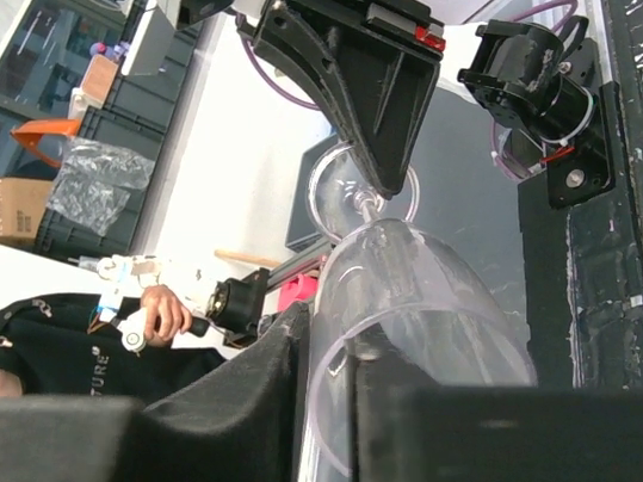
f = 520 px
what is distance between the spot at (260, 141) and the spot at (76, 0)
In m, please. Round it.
about 1.25 m
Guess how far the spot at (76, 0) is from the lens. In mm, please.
about 2779 mm
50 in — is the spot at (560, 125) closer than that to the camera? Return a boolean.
true
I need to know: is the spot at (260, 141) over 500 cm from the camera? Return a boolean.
false
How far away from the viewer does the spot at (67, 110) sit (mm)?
about 2607 mm
